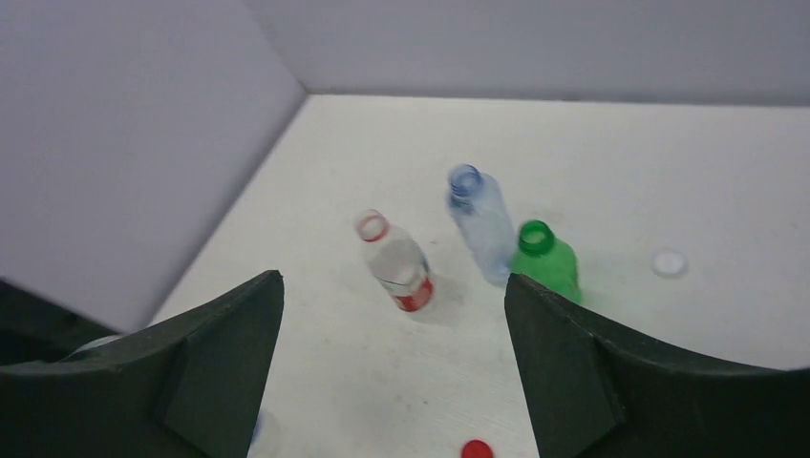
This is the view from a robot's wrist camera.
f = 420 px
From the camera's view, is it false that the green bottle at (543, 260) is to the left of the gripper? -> yes
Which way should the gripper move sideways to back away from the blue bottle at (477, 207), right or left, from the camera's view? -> left
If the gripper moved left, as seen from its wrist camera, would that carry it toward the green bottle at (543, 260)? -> no
